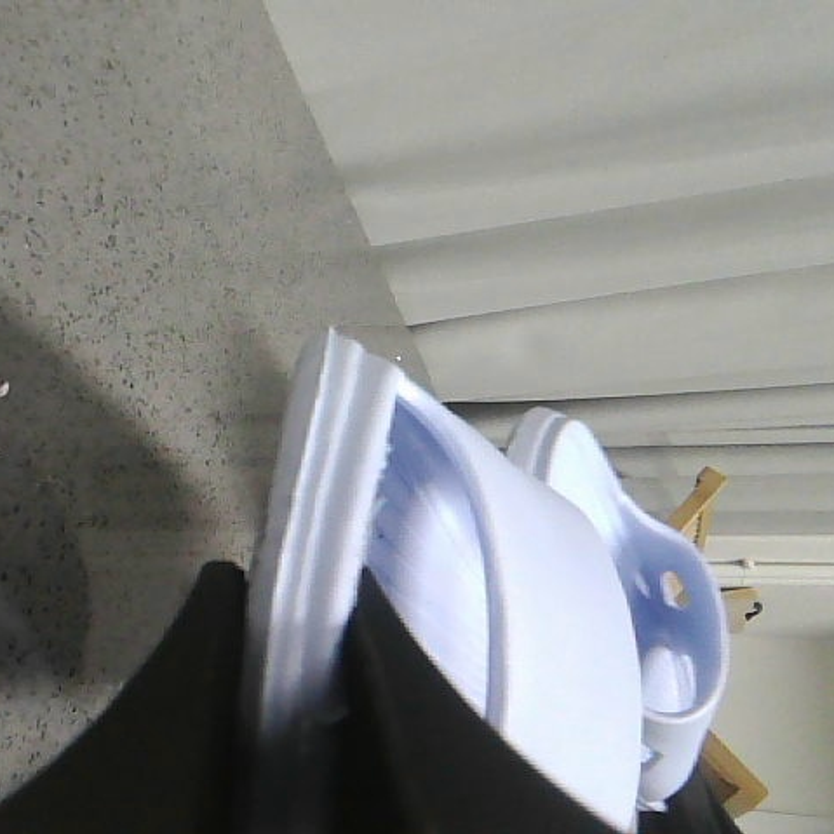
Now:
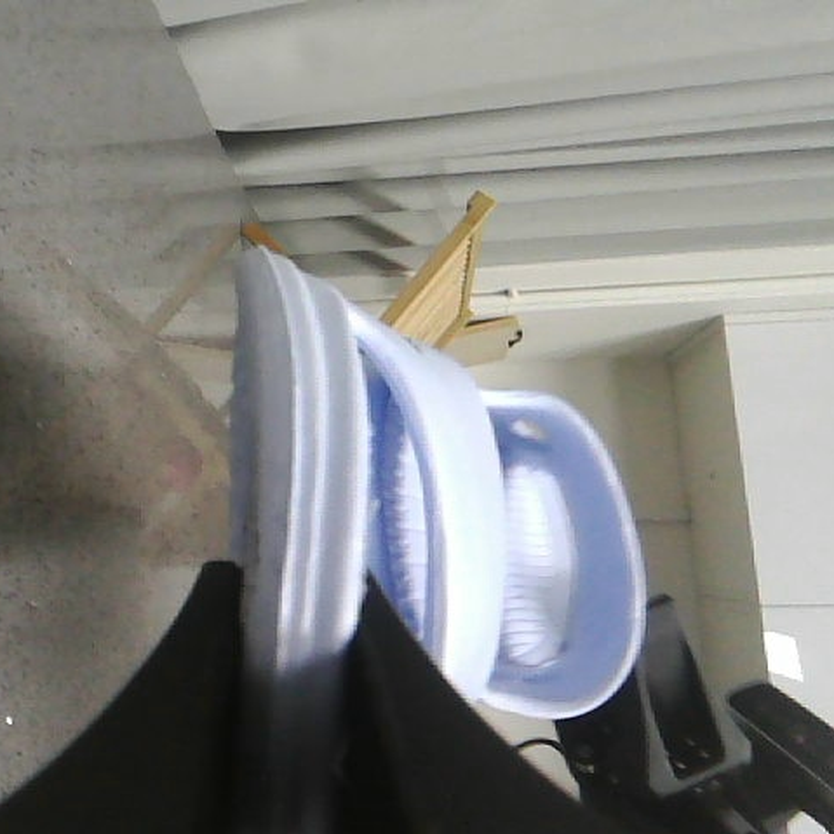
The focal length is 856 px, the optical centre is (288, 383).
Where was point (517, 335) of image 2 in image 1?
[756, 607]
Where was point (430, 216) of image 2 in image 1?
[654, 485]
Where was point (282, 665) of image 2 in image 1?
moved
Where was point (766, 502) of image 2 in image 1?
out of view
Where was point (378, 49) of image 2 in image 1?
[603, 342]
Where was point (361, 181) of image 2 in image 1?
hidden
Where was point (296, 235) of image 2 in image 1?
hidden
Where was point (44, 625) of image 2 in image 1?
out of view
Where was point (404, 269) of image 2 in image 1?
hidden
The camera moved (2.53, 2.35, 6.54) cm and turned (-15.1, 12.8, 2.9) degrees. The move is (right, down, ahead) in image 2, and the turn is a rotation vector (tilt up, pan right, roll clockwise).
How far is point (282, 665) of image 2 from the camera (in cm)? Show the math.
Same point in image 1: it moved, so can't triangulate
Depth by eye ≈ 9.1 cm
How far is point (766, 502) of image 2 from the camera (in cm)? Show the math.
Same point in image 1: out of view, so can't triangulate
Depth by eye ≈ 149.2 cm
